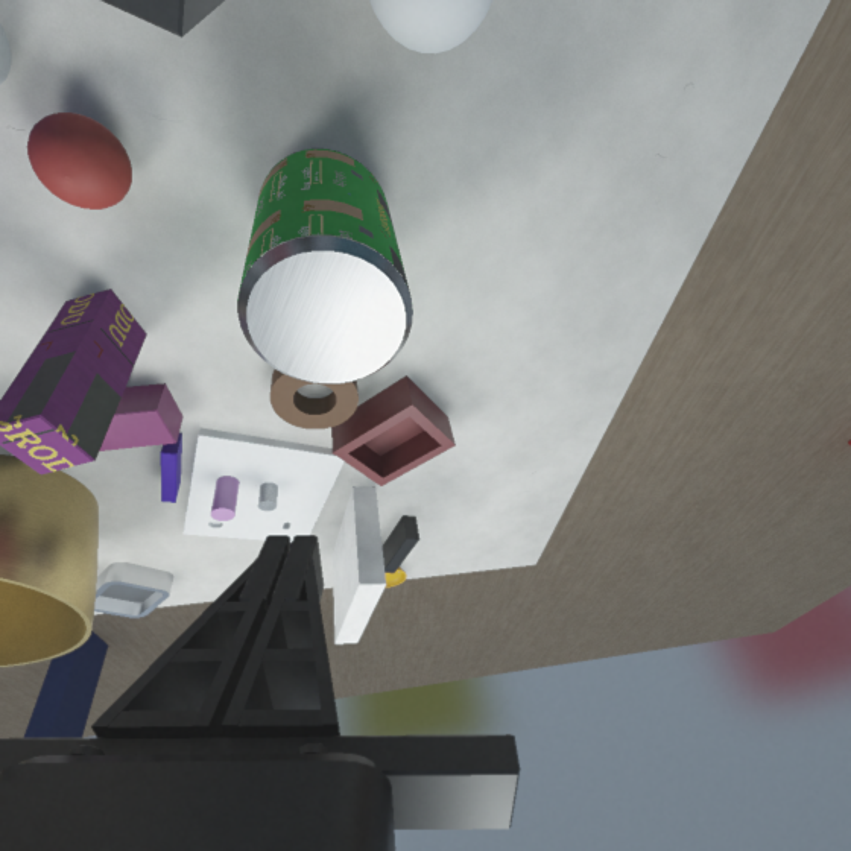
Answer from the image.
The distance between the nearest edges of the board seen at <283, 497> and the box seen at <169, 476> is 0.9 cm.
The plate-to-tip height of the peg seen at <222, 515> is 3.4 cm.
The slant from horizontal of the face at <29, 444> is 0°.
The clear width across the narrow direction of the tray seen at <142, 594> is 5.4 cm.
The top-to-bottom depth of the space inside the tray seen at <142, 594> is 1.5 cm.
